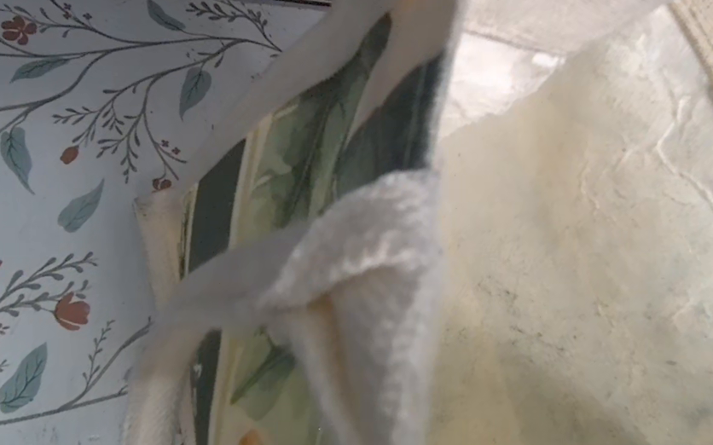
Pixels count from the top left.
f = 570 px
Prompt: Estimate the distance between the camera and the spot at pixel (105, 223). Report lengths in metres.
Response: ~0.302 meters.

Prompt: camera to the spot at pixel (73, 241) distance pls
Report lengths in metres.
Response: ~0.294 meters.

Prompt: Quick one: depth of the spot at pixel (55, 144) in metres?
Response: ~0.303 meters.

